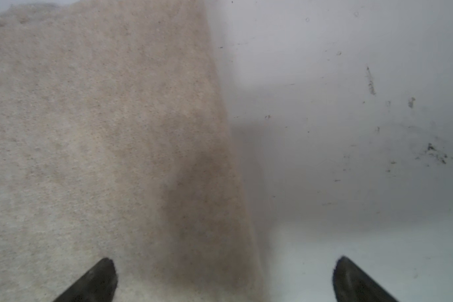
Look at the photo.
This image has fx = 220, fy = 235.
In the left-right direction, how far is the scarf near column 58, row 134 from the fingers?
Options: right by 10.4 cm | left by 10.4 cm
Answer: left by 10.4 cm
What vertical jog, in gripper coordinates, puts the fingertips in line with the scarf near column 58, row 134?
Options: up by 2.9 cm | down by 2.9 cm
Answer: up by 2.9 cm
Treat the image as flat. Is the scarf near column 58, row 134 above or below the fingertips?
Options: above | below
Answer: above
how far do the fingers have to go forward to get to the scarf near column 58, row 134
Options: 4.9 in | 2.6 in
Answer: 2.6 in
